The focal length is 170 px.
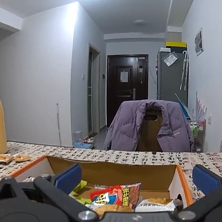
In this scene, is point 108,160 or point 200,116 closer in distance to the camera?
point 108,160

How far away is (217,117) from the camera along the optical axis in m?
1.41

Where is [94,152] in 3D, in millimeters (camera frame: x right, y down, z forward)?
(-66, 157, 634)

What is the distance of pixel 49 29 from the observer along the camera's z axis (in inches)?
109.17

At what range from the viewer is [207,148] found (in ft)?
5.39

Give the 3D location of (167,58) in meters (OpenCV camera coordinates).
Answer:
(0.987, -0.957, 2.832)

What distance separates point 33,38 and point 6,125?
5.969ft

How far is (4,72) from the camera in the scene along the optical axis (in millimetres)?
3040

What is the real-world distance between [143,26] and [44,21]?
2360 mm

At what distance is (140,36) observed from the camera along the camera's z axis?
430.0 centimetres

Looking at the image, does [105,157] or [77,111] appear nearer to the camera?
[105,157]

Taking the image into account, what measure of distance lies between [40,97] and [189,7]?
3.03 metres

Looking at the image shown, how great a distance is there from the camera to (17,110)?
118.98 inches

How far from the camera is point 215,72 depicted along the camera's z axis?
57.56 inches

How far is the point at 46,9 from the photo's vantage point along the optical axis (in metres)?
2.79

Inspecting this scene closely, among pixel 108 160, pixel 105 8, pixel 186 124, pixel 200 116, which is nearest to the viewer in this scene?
pixel 108 160

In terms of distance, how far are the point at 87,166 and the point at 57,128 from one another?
2652mm
